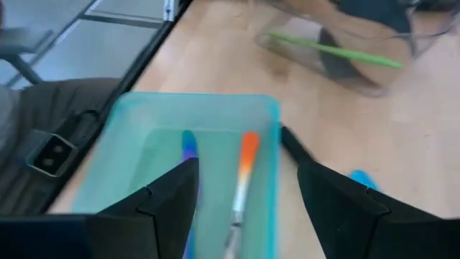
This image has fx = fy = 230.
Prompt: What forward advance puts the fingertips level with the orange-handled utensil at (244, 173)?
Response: 14.2 centimetres

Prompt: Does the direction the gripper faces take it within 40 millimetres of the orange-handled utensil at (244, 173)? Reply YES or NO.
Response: NO

